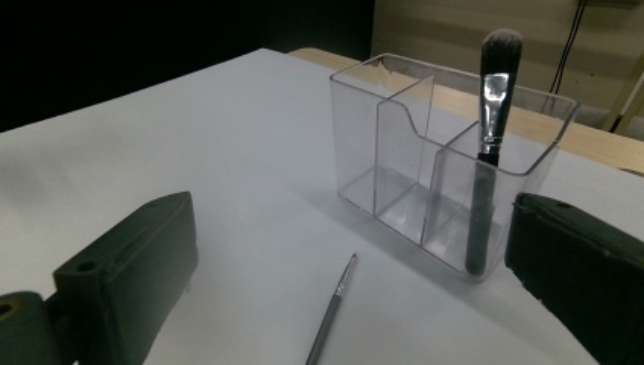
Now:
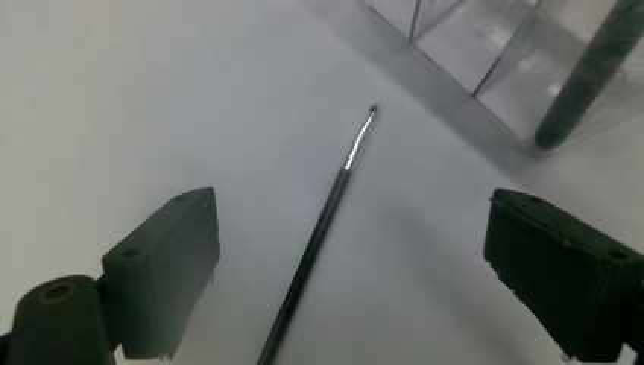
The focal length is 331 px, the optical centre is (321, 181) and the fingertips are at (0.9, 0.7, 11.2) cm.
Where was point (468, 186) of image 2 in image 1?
[429, 305]
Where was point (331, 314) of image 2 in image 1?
out of view
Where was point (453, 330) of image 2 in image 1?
out of view
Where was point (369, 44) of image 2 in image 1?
[348, 220]
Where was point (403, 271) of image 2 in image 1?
out of view
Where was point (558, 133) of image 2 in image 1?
[478, 263]
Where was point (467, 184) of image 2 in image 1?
[428, 304]
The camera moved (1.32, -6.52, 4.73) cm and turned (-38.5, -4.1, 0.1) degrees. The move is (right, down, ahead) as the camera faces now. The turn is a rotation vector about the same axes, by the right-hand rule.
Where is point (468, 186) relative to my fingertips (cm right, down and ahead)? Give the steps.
In image 1: (429, 305)
Lens distortion: small
Corrected for the turn = (429, 305) rotated by (38.5, 4.1, -0.1) degrees = (455, 74)
Disparity in y = 74 - 186 = -112 px
Pixels from centre = 74 - 181 = -107 px
Depth = (focal length * move down - pixels from centre * move ahead) / disparity = (331 * (-6.52) - (-107) * 4.73) / (-112) = (-2158.12 - (-506.11)) / (-112) = -1652.01 / (-112) = 14.8 cm
Right of the camera = (x - centre x) * depth / focal length = (468 - 321) * 14.8 / 331 = 6.6 cm
Down from the camera = (y - centre y) * depth / focal length = (186 - 181) * 14.8 / 331 = 0.2 cm
From the fingertips = (right, down, depth) - fingertips = (6.6, 0.2, 14.8) - (0.9, 0.7, 11.2) = (5.7, -0.5, 3.6) cm
Between the fingers? no
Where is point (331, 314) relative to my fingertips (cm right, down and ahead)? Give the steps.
In image 1: out of view, so can't triangulate
Estimated depth: about 14.3 cm
Right of the camera = (x - centre x) * depth / focal length = (331 - 321) * 14.3 / 331 = 0.4 cm
Down from the camera = (y - centre y) * depth / focal length = (314 - 181) * 14.3 / 331 = 5.7 cm
From the fingertips = (right, down, depth) - fingertips = (0.4, 5.7, 14.3) - (0.9, 0.7, 11.2) = (-0.5, 5.0, 3.1) cm
Between the fingers? no
